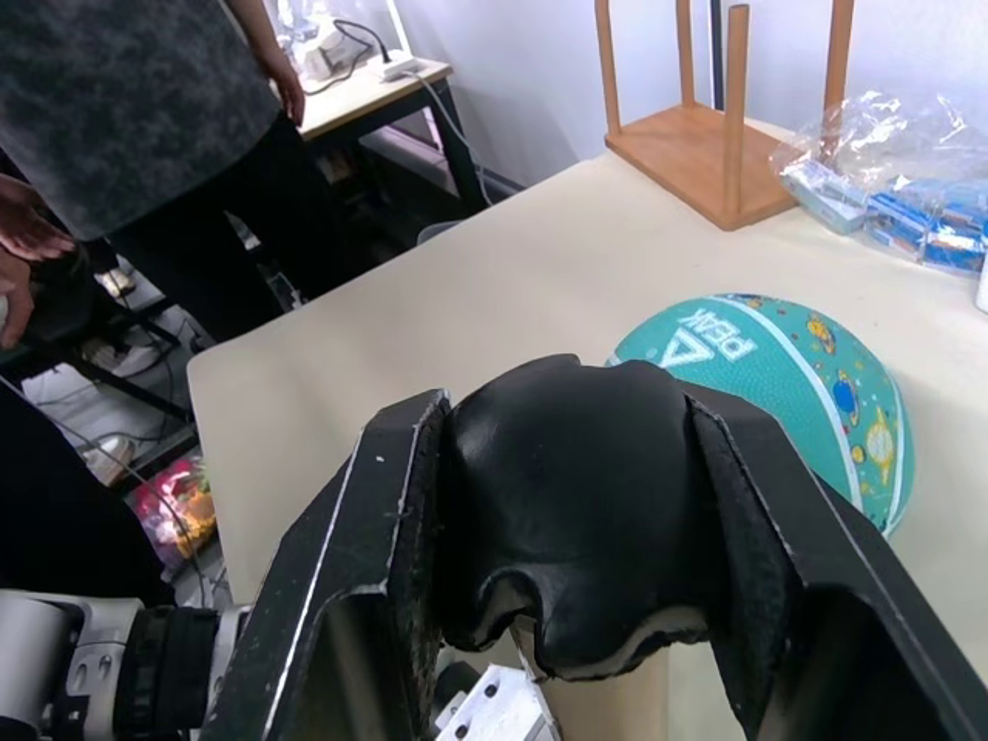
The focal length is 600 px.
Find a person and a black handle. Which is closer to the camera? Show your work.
Person: at (169, 141), depth ~ 80.6 cm
Black handle: at (575, 517), depth ~ 6.9 cm
Comparison: 6.9 < 80.6
Answer: black handle
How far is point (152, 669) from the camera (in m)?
0.29
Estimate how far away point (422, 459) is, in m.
0.07
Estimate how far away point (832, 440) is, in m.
0.27
